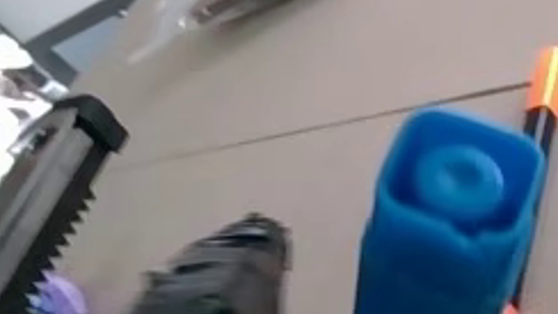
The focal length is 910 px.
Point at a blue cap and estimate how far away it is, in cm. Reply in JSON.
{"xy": [435, 276], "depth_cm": 8.9}
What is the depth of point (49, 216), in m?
0.160
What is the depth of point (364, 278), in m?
0.095
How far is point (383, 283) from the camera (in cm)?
9.2
